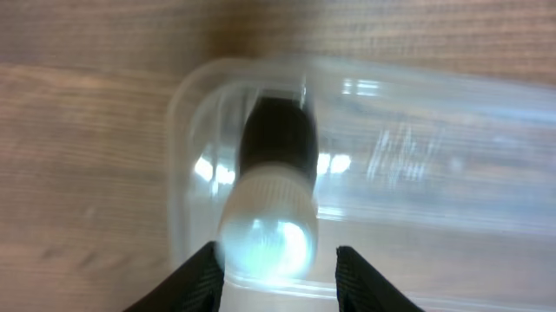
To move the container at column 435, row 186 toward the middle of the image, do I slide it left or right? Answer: Left
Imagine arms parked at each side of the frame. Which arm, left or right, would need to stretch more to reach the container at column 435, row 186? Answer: Left
